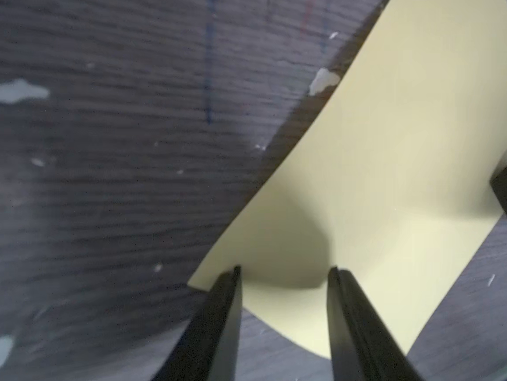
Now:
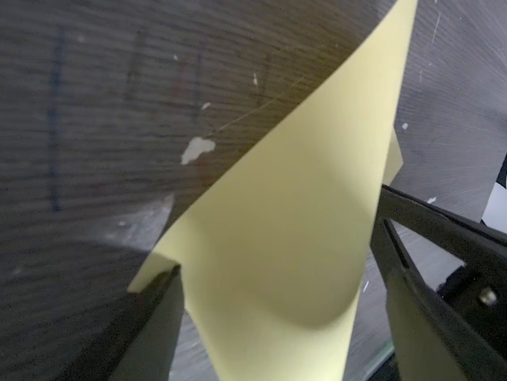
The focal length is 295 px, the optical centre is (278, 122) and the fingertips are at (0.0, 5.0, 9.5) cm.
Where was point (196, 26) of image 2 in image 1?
out of view
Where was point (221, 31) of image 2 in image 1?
out of view
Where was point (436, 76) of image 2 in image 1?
out of view
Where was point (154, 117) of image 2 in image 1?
[288, 42]
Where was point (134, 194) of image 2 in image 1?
[268, 118]
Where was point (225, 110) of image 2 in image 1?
[351, 42]
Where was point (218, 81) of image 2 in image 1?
[346, 9]
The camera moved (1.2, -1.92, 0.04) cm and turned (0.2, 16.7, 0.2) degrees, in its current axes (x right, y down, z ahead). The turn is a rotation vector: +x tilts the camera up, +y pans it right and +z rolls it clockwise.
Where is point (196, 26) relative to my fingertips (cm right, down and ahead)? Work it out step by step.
In image 1: out of view, so can't triangulate
Depth by eye ≈ 7.9 cm
Right of the camera ≈ -2.2 cm
Down from the camera ≈ -2.4 cm
From the fingertips = (right, down, depth) − fingertips = (-2.2, -2.4, 7.9) − (0.0, 5.0, 9.5) = (-2.2, -7.4, -1.6) cm
Would closing now pinch that exact spot? no
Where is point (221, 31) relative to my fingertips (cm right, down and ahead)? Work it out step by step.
In image 1: out of view, so can't triangulate
Depth by eye ≈ 8.5 cm
Right of the camera ≈ -1.6 cm
Down from the camera ≈ -2.4 cm
From the fingertips = (right, down, depth) − fingertips = (-1.6, -2.4, 8.5) − (0.0, 5.0, 9.5) = (-1.6, -7.4, -1.0) cm
Would closing now pinch that exact spot? no
